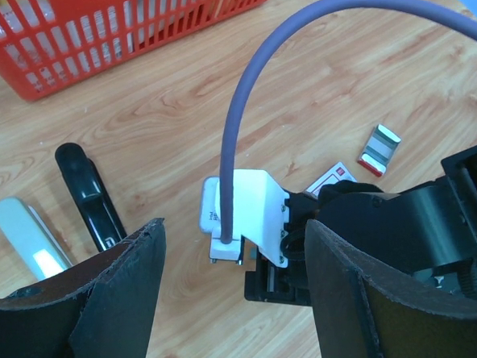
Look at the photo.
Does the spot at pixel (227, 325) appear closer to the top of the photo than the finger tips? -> No.
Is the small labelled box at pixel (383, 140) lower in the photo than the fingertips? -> No.
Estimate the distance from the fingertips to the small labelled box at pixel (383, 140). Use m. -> Approximately 0.408 m.
